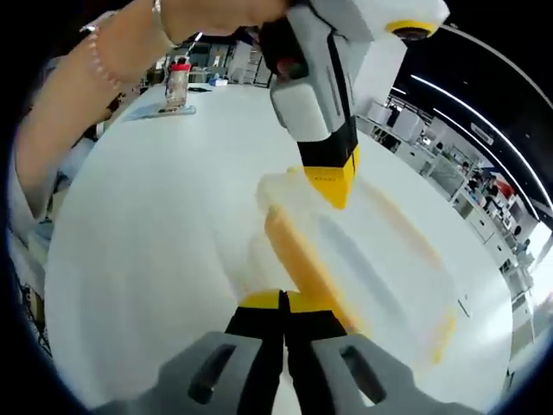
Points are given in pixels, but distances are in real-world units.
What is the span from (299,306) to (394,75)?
150.65 inches

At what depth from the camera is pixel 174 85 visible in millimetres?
403

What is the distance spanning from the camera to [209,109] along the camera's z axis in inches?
20.64

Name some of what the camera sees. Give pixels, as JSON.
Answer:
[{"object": "thin beaded bracelet", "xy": [97, 65]}]

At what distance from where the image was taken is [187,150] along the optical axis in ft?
0.96

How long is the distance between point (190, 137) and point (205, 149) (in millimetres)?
68

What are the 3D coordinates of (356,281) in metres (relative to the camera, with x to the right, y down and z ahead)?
(0.080, 0.081, 0.187)

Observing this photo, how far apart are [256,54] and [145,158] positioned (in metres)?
6.42

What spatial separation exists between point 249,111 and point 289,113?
0.61 meters

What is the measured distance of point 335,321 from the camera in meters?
0.07

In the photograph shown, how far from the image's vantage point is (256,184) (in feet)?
0.88

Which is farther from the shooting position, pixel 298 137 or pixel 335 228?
pixel 335 228

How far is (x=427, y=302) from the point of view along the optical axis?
181mm

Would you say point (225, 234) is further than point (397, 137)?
No

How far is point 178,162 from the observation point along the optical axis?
0.26m

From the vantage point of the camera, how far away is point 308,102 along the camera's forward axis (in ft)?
0.23

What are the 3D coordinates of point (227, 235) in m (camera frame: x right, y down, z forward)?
(-0.063, 0.027, 0.187)

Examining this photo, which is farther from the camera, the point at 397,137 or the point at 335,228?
the point at 397,137
